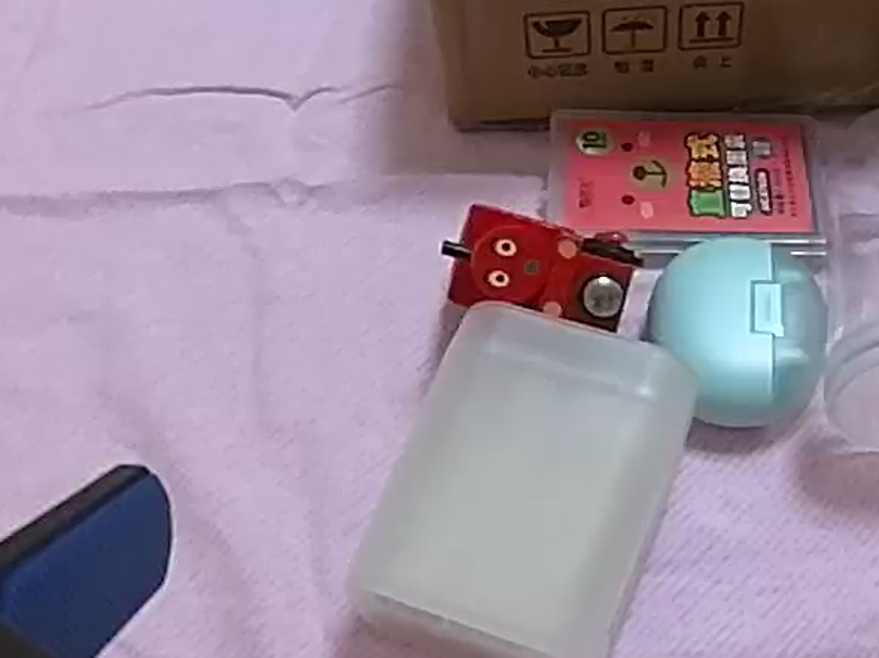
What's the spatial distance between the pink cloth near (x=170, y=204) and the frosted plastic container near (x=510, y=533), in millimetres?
around 181 mm
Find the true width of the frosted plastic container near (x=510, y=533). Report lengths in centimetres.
around 6.3 cm
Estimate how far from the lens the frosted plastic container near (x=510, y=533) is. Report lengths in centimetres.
around 24.9 cm
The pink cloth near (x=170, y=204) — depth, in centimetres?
around 36.3 cm
